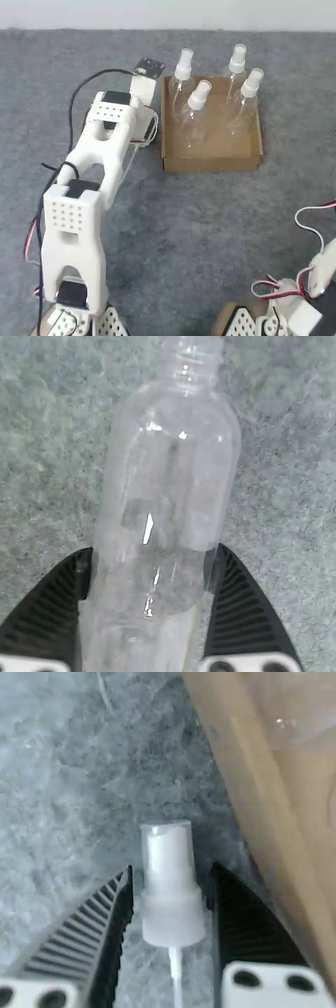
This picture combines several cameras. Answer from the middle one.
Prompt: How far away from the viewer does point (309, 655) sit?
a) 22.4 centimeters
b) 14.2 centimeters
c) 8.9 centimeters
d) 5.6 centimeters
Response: a

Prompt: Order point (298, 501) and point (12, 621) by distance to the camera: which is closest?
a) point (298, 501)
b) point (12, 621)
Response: b

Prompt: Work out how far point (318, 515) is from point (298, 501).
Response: 1.7 centimeters.

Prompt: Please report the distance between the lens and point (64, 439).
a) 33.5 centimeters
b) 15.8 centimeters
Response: b

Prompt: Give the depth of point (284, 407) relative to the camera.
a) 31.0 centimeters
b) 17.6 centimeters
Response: b

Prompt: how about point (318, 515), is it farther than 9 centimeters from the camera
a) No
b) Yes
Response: b

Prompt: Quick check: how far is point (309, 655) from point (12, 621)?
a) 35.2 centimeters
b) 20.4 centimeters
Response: b

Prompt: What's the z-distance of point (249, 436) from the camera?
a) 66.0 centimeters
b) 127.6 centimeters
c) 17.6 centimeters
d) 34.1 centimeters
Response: c

